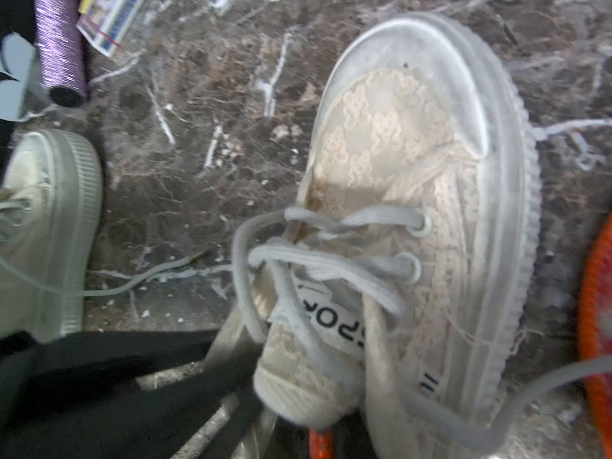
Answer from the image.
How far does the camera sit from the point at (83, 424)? 7.4 centimeters
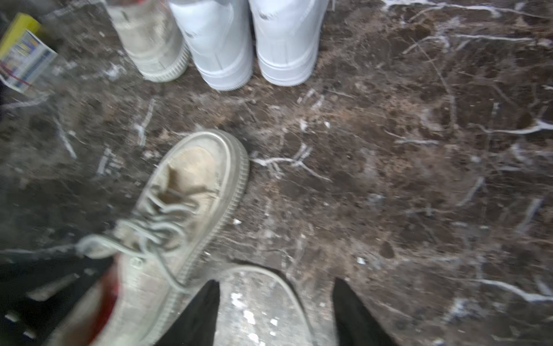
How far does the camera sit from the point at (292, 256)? 22.7 centimeters
